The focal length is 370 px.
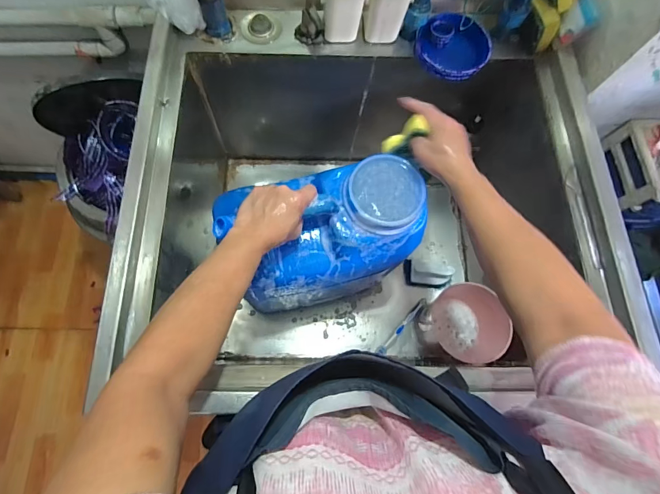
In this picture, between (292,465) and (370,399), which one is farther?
(370,399)

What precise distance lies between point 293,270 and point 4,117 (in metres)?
1.310

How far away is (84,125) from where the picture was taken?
2.349 ft

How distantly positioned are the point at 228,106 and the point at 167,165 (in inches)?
16.78

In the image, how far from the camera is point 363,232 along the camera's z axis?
0.545 metres

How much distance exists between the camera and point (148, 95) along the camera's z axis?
0.553 meters

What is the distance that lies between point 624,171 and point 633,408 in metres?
0.640

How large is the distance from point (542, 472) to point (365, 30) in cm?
64.7

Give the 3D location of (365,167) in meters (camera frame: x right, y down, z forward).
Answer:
(0.051, -0.120, 0.548)

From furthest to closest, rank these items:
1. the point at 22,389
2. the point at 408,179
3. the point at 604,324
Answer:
the point at 22,389 > the point at 408,179 > the point at 604,324

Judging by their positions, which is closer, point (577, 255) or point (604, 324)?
point (604, 324)

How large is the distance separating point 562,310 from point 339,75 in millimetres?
735

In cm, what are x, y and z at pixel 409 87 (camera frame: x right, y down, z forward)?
(18.1, -36.8, 84.5)

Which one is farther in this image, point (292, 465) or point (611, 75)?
point (611, 75)

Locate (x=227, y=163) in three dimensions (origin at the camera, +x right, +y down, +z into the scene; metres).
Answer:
(-0.278, -0.226, 0.972)

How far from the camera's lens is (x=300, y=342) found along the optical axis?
88.0 cm

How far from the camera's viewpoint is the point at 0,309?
1273 millimetres

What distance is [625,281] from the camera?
533 mm

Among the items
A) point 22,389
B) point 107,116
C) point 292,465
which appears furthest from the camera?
point 22,389

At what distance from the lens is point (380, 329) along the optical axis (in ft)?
2.938

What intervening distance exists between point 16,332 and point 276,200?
4.437ft

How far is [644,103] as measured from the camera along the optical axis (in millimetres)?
658

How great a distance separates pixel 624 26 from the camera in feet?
1.848
